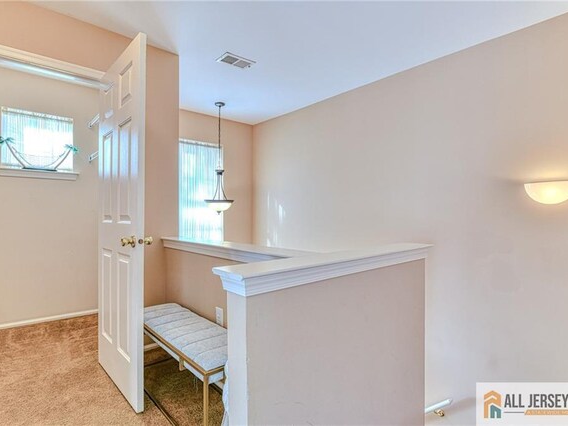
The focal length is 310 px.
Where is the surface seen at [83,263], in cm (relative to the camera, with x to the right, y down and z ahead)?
(-212, 54, 324)

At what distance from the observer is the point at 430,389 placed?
288cm

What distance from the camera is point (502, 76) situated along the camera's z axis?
2.49 m

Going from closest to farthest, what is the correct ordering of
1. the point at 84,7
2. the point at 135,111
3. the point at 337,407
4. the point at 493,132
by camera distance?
the point at 337,407 < the point at 135,111 < the point at 84,7 < the point at 493,132

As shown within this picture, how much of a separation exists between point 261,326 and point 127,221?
1116mm

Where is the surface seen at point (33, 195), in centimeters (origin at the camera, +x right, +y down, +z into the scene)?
(-242, -17, 296)

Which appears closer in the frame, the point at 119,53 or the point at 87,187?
the point at 119,53

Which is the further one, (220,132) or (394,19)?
(220,132)

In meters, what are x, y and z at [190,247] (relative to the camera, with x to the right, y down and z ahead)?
(-0.72, 0.27, 2.35)

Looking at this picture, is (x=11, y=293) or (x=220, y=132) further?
(x=220, y=132)

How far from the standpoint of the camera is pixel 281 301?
3.89 feet

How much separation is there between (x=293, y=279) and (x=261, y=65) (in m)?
2.50

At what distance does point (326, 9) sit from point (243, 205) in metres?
3.29

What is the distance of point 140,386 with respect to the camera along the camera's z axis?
166 centimetres

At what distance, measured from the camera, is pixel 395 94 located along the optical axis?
3223mm

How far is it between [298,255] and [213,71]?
7.85 ft

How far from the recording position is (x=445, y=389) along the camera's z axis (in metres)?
2.77

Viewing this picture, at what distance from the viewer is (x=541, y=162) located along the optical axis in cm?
231

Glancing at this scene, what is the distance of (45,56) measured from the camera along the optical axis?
213 centimetres

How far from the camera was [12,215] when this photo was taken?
2.85 m

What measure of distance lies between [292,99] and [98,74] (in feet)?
7.49

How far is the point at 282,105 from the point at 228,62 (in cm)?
136

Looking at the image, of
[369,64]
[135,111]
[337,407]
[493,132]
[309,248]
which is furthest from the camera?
[309,248]
